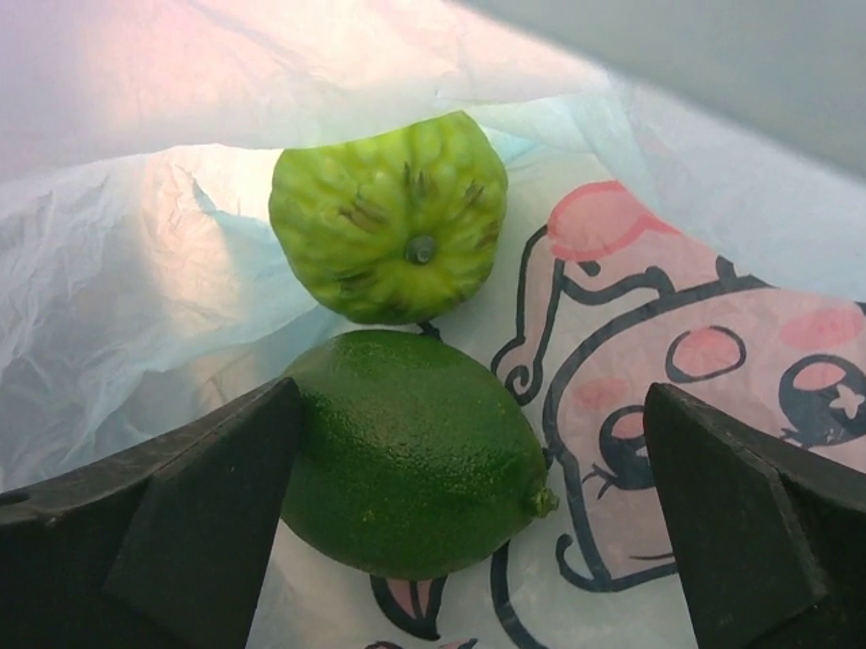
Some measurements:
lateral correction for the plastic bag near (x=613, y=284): right 45 mm
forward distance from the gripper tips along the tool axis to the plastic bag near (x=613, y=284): 49 mm
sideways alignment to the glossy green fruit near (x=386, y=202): left 22 mm
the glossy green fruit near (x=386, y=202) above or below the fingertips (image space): above
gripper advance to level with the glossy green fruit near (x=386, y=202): 40 mm
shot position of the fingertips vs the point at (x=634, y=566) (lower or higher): higher
